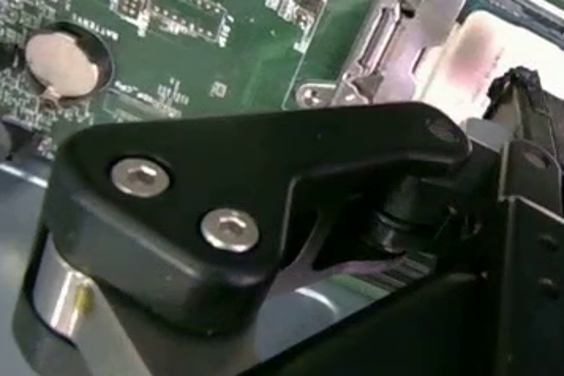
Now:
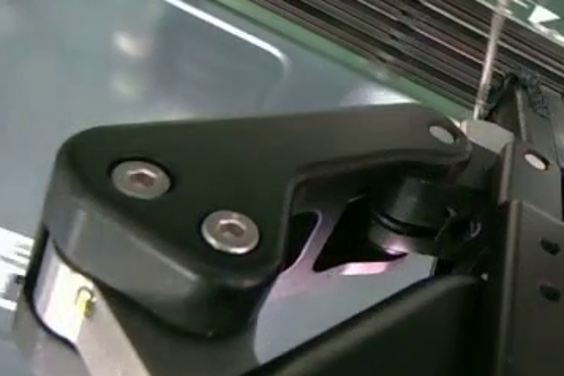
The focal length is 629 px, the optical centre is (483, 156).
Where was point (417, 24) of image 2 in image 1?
hidden
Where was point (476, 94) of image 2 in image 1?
hidden
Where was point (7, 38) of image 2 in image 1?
hidden
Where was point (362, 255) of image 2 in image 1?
on the gripper
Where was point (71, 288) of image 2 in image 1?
on the gripper
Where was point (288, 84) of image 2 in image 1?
hidden
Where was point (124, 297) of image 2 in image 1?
on the gripper
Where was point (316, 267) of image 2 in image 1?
on the gripper
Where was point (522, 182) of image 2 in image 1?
on the gripper
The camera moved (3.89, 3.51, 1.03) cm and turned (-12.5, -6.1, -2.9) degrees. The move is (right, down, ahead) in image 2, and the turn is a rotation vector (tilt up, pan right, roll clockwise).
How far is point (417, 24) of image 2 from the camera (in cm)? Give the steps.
In image 1: hidden, so can't triangulate
Depth by eye ≈ 20.6 cm
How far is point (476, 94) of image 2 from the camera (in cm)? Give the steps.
In image 1: hidden, so can't triangulate
Depth by eye ≈ 22.1 cm
